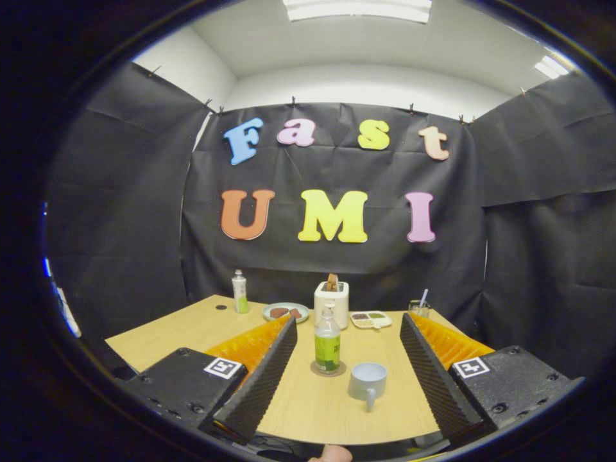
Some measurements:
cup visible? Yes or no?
Yes
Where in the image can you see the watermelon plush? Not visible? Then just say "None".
None
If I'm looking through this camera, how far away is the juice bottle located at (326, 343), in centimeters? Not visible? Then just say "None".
41.1cm
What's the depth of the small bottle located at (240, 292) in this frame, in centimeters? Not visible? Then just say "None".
81.1cm
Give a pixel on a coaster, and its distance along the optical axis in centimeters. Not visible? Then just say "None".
(317, 371), 40.8cm
